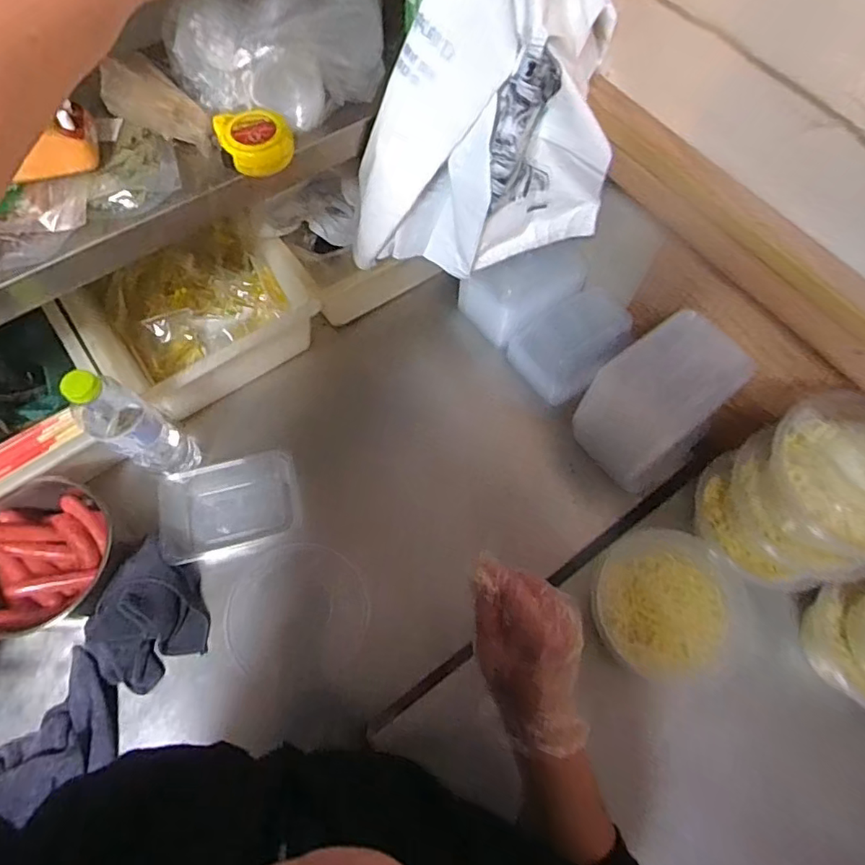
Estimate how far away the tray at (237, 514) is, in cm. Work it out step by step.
Opposite edges: (159, 526), (298, 493)
Real span ≈ 18.5 cm
Apparent span = sqrt((298 - 159)^2 + (526 - 493)^2) = 143 px
Focal length ≈ 540 px
Depth = focal length * real span / apparent span = 540 * 18.5 / 143 = 69.9 cm
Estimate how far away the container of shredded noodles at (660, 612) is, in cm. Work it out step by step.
Opposite edges: (590, 603), (745, 603)
Real span ≈ 17.8 cm
Apparent span = 745 - 590 = 155 px
Depth = focal length * real span / apparent span = 540 * 17.8 / 155 = 62.0 cm
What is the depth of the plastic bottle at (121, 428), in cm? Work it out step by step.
Opposite edges: (60, 380), (194, 469)
Real span ≈ 18.7 cm
Apparent span = sqrt((194 - 60)^2 + (469 - 380)^2) = 161 px
Depth = focal length * real span / apparent span = 540 * 18.7 / 161 = 62.7 cm
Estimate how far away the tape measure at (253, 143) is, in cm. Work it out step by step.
Opposite edges: (215, 139), (295, 139)
Real span ≈ 8.0 cm
Apparent span = 295 - 215 = 80 px
Depth = focal length * real span / apparent span = 540 * 8.0 / 80 = 54.0 cm
